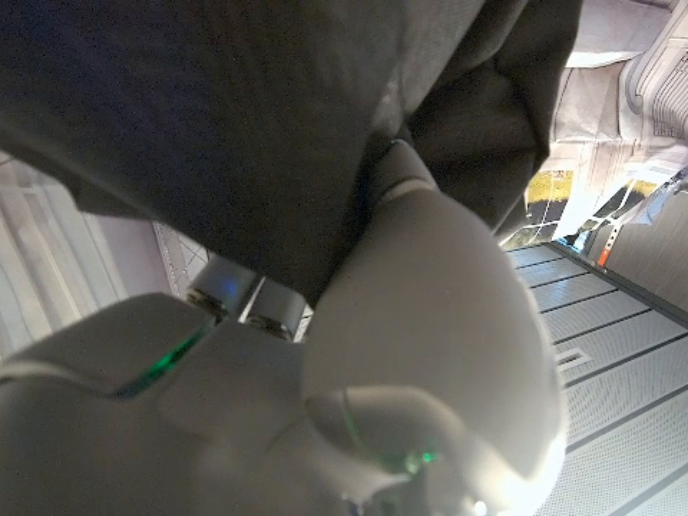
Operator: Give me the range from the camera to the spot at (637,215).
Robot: Approximately 37.7 inches
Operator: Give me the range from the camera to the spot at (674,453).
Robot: Approximately 44.1 inches
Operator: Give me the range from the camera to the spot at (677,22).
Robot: Approximately 26.4 inches
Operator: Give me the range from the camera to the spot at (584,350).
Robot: Approximately 60.4 inches
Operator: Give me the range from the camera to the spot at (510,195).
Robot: Approximately 5.1 inches
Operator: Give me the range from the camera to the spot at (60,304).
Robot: Approximately 21.6 inches
